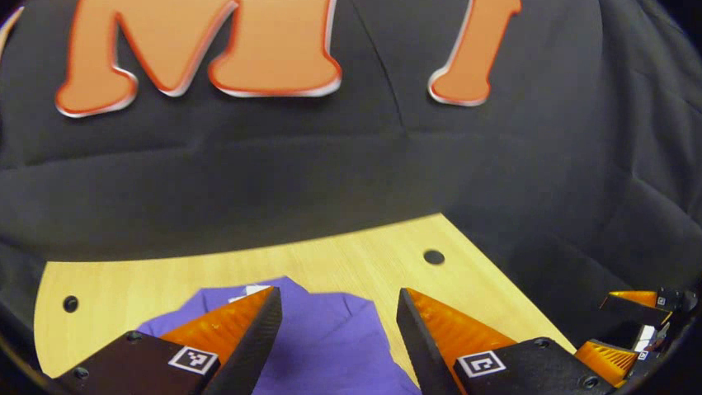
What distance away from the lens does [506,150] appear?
1.763ft

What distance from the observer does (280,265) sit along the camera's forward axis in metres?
0.545

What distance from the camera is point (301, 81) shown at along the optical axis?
302 mm

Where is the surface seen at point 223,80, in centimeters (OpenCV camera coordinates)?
(-15.3, -16.1, 26.4)

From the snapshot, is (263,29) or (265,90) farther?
(265,90)

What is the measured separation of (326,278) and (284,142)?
330 millimetres

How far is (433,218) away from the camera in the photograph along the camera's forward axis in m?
0.732

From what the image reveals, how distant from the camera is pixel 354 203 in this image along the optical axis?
1.806 ft

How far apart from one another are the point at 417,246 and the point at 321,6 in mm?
612

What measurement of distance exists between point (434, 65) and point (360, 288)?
0.484 meters

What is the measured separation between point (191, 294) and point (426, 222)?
2.094 feet

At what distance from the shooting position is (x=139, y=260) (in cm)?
45.5

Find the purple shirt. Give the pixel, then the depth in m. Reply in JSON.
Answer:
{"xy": [331, 384], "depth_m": 0.313}

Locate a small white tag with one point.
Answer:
(249, 291)

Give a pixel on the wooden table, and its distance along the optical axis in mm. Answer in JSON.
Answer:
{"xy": [340, 264], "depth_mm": 570}

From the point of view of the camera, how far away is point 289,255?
57.3 cm

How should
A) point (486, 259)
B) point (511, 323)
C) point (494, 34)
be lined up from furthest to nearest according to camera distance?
point (486, 259) → point (511, 323) → point (494, 34)

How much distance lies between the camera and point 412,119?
1.345 ft

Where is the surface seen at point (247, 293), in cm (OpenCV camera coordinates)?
(-20.2, 21.5, 45.9)

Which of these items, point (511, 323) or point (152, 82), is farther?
point (511, 323)
